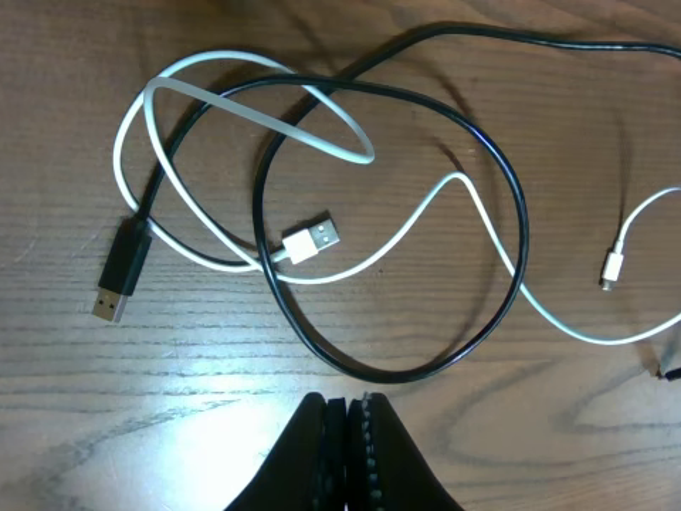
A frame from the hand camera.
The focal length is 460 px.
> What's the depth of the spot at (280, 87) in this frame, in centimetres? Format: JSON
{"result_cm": 21.1}
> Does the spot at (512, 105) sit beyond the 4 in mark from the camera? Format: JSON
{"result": true}
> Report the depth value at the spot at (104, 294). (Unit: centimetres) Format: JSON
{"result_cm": 20.5}
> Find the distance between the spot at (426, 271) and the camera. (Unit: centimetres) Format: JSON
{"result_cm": 25.2}
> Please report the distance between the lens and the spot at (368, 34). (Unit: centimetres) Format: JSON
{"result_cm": 21.8}
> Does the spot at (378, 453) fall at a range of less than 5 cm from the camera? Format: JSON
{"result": false}
